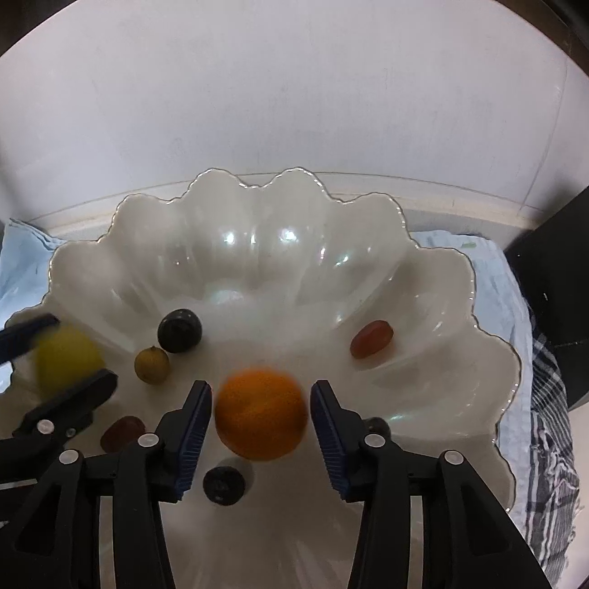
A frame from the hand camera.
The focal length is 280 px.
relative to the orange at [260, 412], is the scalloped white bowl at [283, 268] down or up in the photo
Up.
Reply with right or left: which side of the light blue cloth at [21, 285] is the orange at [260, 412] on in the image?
Right.
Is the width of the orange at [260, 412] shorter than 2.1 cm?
Nope.
